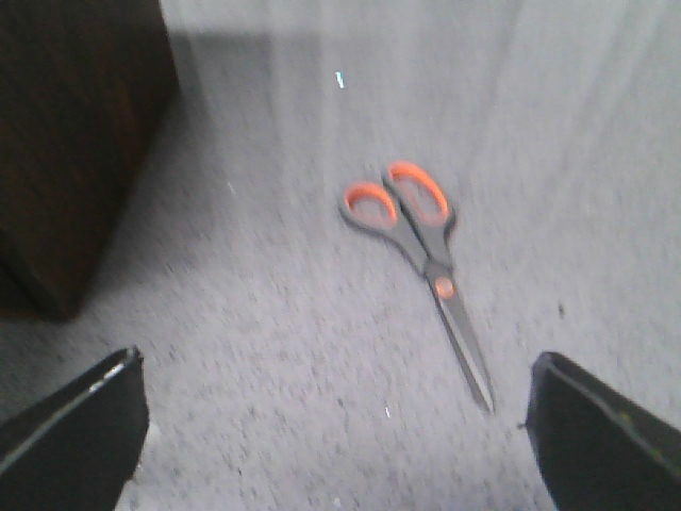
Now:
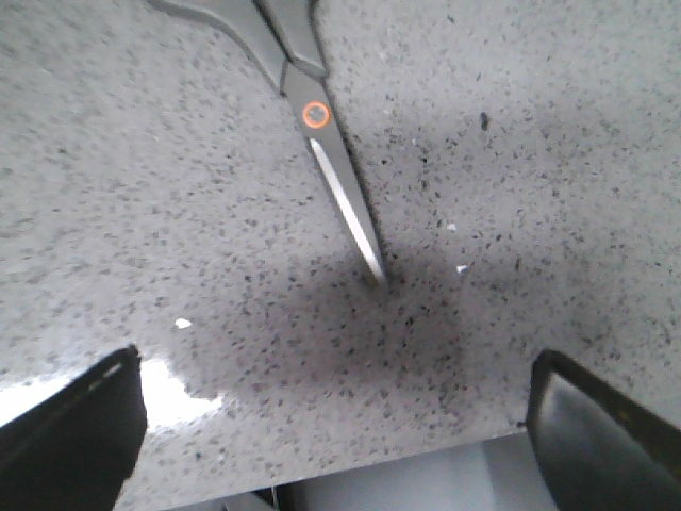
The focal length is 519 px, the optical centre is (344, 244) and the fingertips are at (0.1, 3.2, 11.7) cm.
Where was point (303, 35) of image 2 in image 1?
[439, 244]
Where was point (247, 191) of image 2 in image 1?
[394, 329]
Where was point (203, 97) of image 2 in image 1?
[374, 274]
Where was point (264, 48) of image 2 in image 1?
[413, 248]
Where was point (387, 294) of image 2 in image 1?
[491, 411]
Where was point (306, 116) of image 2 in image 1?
[438, 288]
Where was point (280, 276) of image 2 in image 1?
[412, 385]
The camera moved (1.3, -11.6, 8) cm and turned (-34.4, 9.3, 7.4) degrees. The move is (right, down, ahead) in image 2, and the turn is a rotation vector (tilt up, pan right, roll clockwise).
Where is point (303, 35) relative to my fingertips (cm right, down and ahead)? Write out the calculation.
In image 1: (439, 244)
Lens distortion: small
Without the rotation = (439, 244) rotated by (34.4, -9.3, -7.4) degrees = (338, -118)
Parallax in y = -118 - 35 = -153 px
Pixels from centre = -118 - 244 = -362 px
Depth = (focal length * move down - pixels from centre * move ahead) / parallax = (519 * (-11.6) - (-362) * 8) / (-153) = (-6020.4 - (-2896)) / (-153) = -3124.4 / (-153) = 20.4 cm
Right of the camera = (x - centre x) * depth / focal length = (303 - 344) * 20.4 / 519 = -1.6 cm
Down from the camera = (y - centre y) * depth / focal length = (35 - 244) * 20.4 / 519 = -8.2 cm
Offset = (right, down, depth) - fingertips = (-1.6, -8.2, 20.4) - (0.1, 3.2, 11.7) = (-1.7, -11.4, 8.7) cm
Between the fingers? no
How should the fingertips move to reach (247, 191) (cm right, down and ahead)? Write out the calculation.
In image 1: (394, 329)
Lens distortion: small
Without the rotation = (394, 329) rotated by (34.4, -9.3, -7.4) degrees = (297, -1)
Parallax in y = -1 - 191 = -192 px
Pixels from centre = -1 - 244 = -245 px
Depth = (focal length * move down - pixels from centre * move ahead) / parallax = (519 * (-11.6) - (-245) * 8) / (-192) = (-6020.4 - (-1960)) / (-192) = -4060.4 / (-192) = 21.1 cm
Right of the camera = (x - centre x) * depth / focal length = (247 - 344) * 21.1 / 519 = -3.9 cm
Down from the camera = (y - centre y) * depth / focal length = (191 - 244) * 21.1 / 519 = -2.2 cm
Offset = (right, down, depth) - fingertips = (-3.9, -2.2, 21.1) - (0.1, 3.2, 11.7) = (-4.0, -5.4, 9.4) cm
Between the fingers? no
